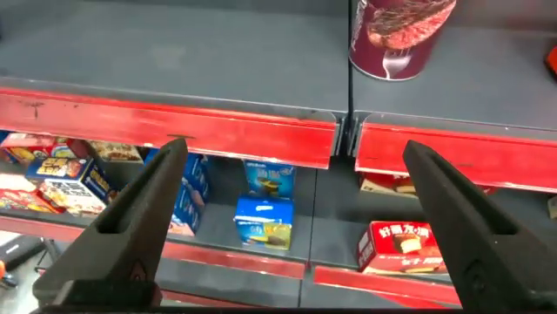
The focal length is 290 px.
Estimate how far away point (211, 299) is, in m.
0.796
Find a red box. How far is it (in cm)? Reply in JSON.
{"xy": [397, 244], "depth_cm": 44.4}
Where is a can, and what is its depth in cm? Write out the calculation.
Pixel: (397, 24)
Edge pixels: (351, 40), (435, 40)
Apparent size = 435 - 351 = 84 px
Real size ≈ 6.1 cm
Distance = focal length × real size / apparent size = 290 × 6.1 / 84 = 21.1 cm
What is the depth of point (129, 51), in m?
0.265
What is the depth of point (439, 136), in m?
0.202
